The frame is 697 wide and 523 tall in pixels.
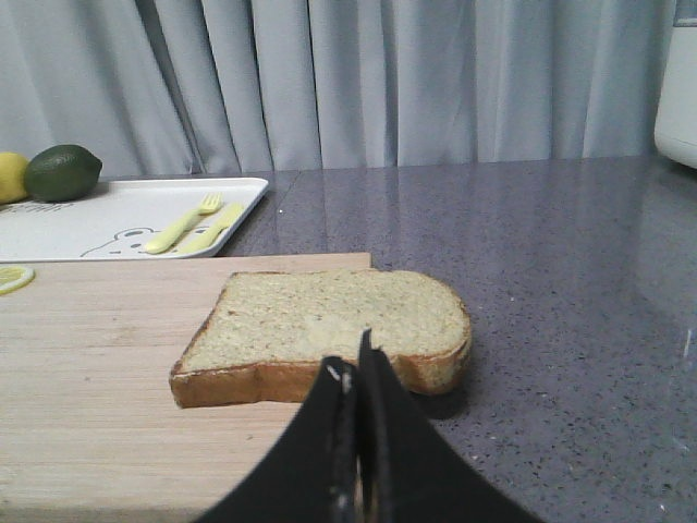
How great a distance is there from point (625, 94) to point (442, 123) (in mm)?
232

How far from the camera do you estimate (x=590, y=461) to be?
0.226 meters

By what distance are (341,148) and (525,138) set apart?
253mm

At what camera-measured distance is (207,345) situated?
0.267 meters

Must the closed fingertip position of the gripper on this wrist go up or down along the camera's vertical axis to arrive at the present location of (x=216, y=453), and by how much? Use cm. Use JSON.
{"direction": "down", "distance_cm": 5.2}

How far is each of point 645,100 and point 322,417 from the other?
29.95 inches

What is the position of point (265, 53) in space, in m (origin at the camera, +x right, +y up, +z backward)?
(-0.106, 0.259, -0.717)

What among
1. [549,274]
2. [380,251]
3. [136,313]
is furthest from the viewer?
[380,251]

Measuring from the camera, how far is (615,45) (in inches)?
26.43

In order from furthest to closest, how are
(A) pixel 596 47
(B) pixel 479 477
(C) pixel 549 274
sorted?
(A) pixel 596 47 > (C) pixel 549 274 > (B) pixel 479 477

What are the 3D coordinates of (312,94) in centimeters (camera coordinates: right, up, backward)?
(-4.5, 21.1, -73.5)

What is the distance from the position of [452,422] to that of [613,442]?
0.226 ft

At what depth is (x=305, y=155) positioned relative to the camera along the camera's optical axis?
0.770 metres

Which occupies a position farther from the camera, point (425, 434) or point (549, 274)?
point (549, 274)

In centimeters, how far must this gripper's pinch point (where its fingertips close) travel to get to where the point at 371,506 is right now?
3.4

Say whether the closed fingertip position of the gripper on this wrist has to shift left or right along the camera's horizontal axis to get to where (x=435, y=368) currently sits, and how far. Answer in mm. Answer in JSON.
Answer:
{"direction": "right", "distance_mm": 38}

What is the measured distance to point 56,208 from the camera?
631 mm

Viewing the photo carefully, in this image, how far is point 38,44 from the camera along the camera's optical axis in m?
0.727

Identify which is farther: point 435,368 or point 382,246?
point 382,246

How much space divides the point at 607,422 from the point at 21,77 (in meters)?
0.822

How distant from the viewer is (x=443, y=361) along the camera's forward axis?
0.246 metres

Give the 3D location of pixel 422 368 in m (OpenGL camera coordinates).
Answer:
(0.035, -0.054, -0.244)

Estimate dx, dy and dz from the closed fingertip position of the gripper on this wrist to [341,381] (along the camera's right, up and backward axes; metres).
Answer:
(-0.004, 0.008, 0.018)

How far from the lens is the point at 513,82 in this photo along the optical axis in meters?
0.697

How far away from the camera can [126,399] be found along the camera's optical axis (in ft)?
0.852

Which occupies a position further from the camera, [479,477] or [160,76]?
[160,76]

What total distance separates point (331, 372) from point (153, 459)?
0.153 metres
